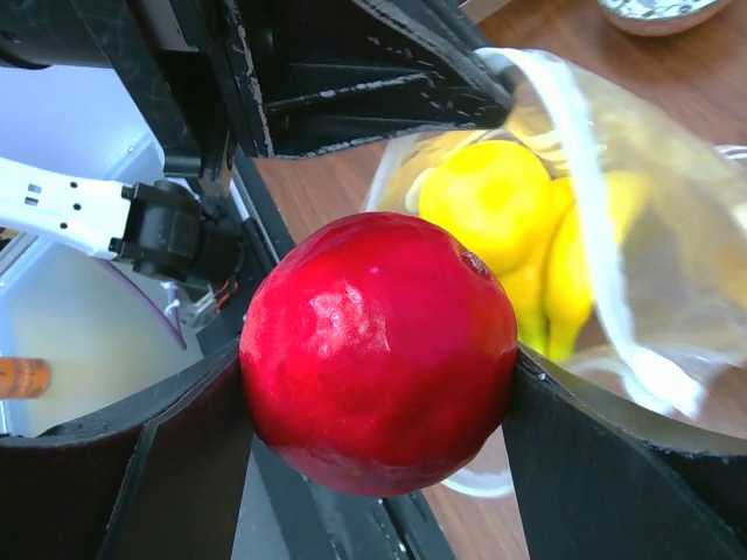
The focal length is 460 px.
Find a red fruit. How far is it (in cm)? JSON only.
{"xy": [377, 350], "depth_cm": 9.4}
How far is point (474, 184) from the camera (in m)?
0.220
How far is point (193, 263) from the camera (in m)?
0.451
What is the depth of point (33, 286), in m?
0.718
